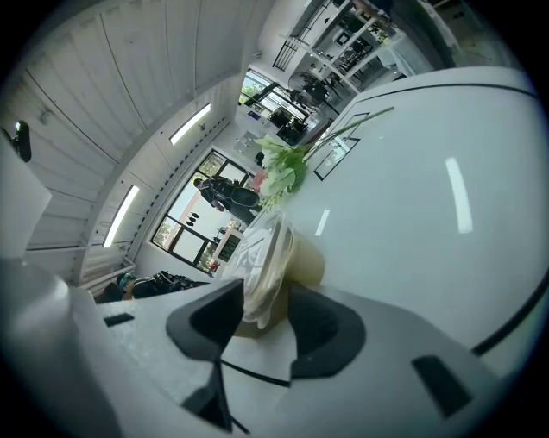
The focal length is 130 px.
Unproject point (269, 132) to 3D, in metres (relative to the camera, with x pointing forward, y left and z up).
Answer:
(3.889, 0.142, 2.900)

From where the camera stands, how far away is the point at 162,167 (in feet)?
7.83

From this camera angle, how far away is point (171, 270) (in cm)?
294.4

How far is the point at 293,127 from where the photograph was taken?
3886 mm

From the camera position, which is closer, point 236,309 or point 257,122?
point 236,309

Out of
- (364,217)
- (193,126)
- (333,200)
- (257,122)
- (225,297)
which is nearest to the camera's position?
(225,297)

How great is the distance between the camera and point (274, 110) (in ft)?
12.09

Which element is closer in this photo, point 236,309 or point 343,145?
point 236,309

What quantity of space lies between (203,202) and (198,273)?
205.0 cm

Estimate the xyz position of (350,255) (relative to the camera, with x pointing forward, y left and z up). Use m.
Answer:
(0.111, -0.071, -0.034)

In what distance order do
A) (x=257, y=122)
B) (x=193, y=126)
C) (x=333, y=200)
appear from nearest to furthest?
(x=333, y=200) → (x=193, y=126) → (x=257, y=122)

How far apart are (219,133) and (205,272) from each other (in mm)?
4291

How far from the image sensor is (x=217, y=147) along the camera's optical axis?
3.54 metres

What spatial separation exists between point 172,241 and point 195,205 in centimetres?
123.3

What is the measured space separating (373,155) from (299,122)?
5.00 meters

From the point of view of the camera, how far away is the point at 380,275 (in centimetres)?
7.9

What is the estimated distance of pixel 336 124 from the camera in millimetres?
290

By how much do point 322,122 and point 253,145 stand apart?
209.7 cm

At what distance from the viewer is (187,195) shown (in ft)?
10.56

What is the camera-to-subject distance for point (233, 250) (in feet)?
1.49

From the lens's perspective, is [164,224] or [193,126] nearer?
[193,126]

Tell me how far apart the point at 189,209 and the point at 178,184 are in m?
0.83

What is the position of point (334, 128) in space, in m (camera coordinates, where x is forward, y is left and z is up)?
(0.287, -0.159, 0.236)
